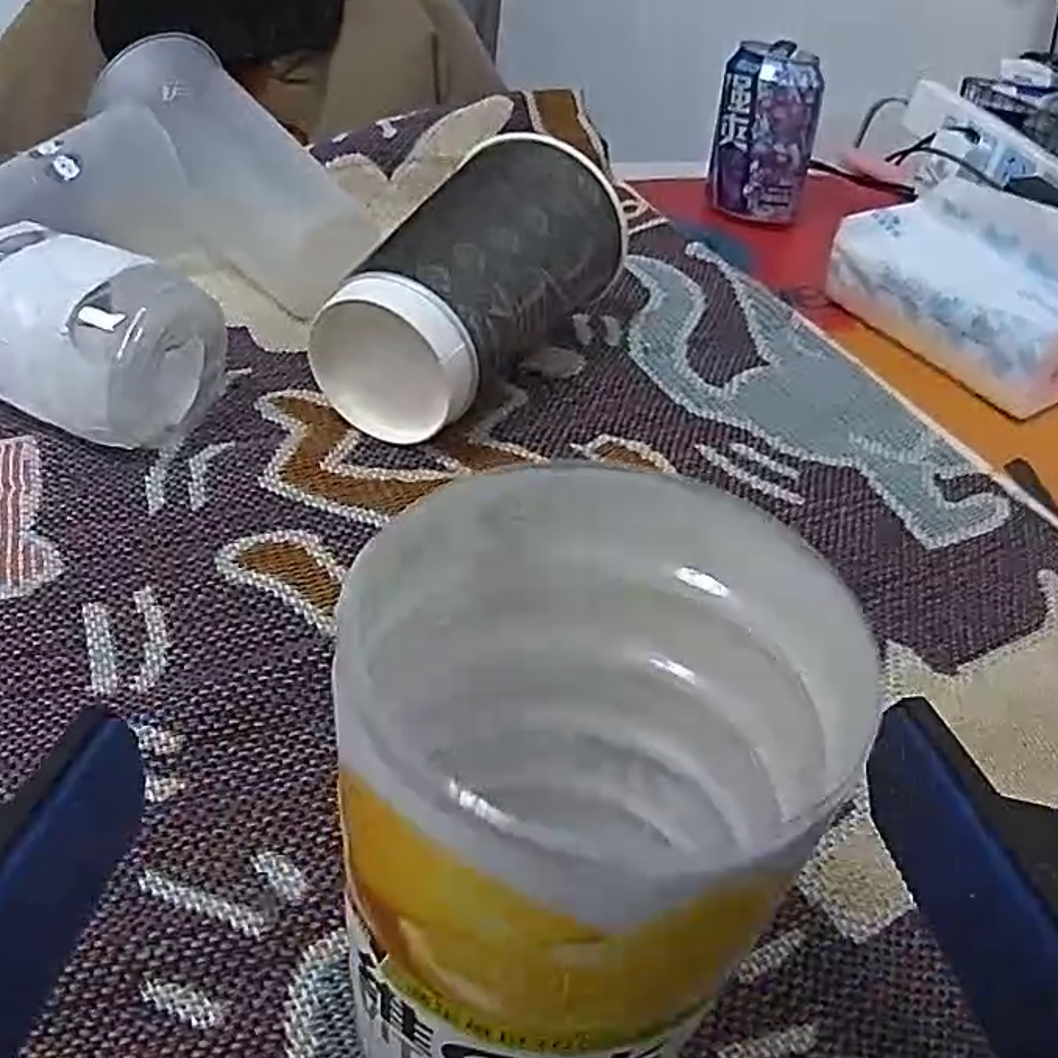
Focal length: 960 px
Is it correct to say that the frosted cup at [557, 946] sits farther from the camera than the dark paper cup at [514, 241]?
no
Does `assert z(the frosted cup at [557, 946]) >= z(the dark paper cup at [514, 241])` pass, with z the distance along the camera's optical axis?
no
